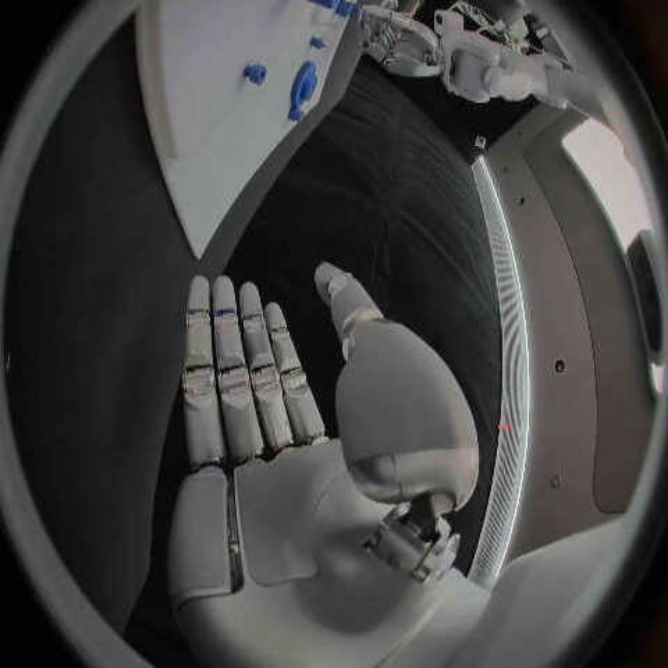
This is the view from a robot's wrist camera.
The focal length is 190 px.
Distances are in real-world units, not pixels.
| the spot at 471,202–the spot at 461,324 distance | 190 cm |
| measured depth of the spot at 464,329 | 121 cm |
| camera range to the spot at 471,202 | 196 cm |
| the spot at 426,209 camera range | 131 cm |
